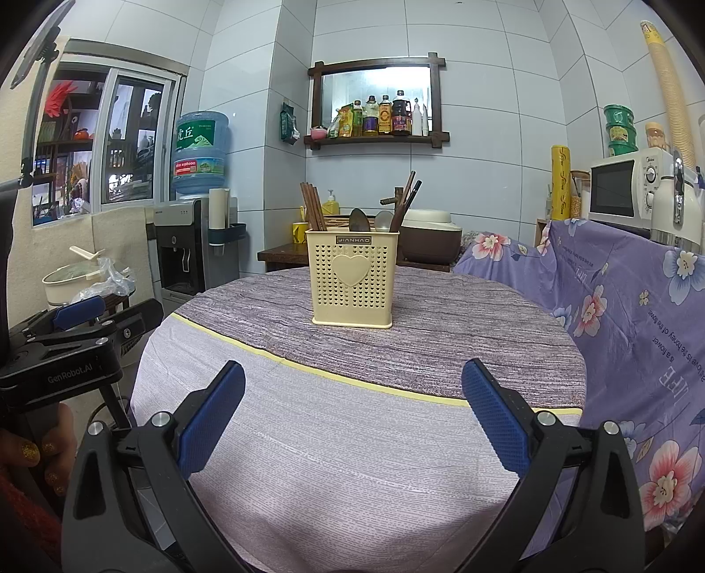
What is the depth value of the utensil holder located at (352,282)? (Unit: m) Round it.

approximately 0.42 m

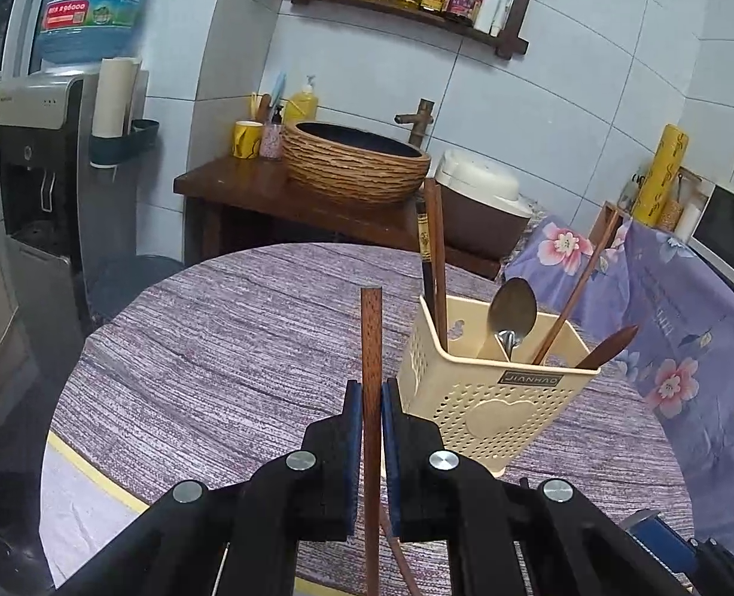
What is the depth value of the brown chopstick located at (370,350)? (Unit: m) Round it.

approximately 0.12 m

